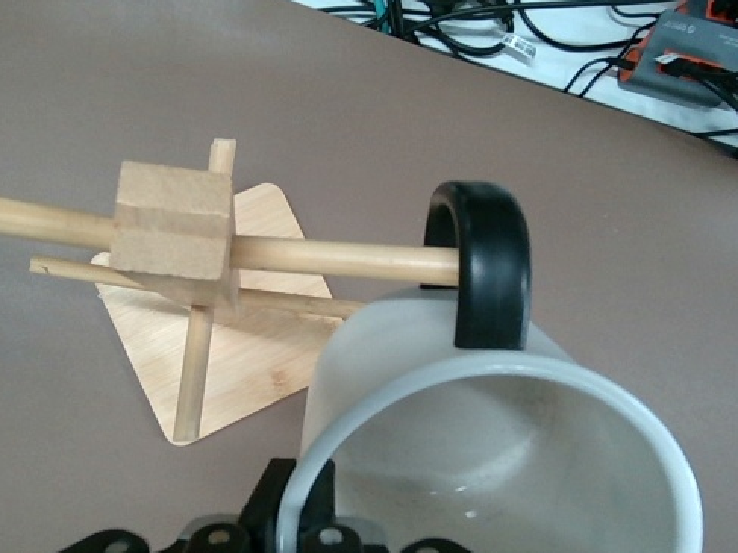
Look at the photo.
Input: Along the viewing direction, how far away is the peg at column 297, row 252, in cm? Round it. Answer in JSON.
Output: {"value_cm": 16}
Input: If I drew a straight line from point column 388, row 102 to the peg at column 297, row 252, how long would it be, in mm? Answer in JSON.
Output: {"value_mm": 375}
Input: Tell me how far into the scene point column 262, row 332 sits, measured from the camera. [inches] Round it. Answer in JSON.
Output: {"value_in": 18}
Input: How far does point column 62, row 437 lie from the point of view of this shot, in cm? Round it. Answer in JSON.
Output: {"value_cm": 43}
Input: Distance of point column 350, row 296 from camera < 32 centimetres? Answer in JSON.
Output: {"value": false}
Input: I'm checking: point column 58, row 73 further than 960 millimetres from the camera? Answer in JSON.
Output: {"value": false}
